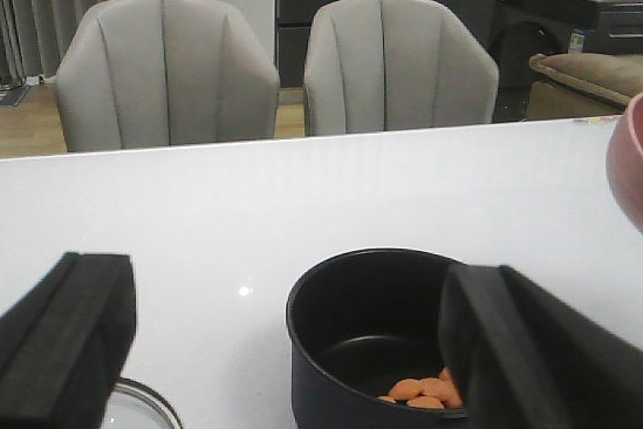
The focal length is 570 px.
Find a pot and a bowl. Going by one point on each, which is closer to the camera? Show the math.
Pot: pixel (362, 312), depth ≈ 48.0 cm
Bowl: pixel (633, 157), depth ≈ 35.3 cm
Comparison: 35.3 < 48.0
Answer: bowl
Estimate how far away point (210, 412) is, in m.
0.424
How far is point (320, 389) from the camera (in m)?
0.353
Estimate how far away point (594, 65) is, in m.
1.693
